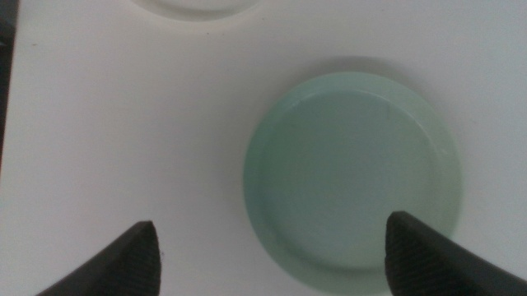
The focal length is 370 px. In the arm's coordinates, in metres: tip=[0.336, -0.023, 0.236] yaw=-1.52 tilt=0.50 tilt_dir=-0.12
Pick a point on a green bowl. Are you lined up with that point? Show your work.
Green bowl: pixel (272, 224)
Going straight down, the gripper lands at: (249, 216)
Offset right in the image ≈ 0.019 m
Offset up in the image ≈ -0.008 m
Image right, in the arm's axes = (cos(yaw), sin(yaw)) = (cos(-1.52), sin(-1.52)) = (0.051, -0.999)
Image up, in the arm's axes = (-sin(yaw), cos(yaw)) = (0.999, 0.051)
Move = offset right · image right + offset up · image up = 0.019 · (0.051, -0.999) + (-0.008) · (0.999, 0.051) = (-0.007, -0.019) m
Goal = tip + move = (0.336, -0.023) + (-0.007, -0.019) = (0.329, -0.042) m
Distance to move = √((-0.007)² + (-0.019)²) = 0.02025 m
Lined up (within 0.02 m)? 0.02025 ≥ 0.02, so no
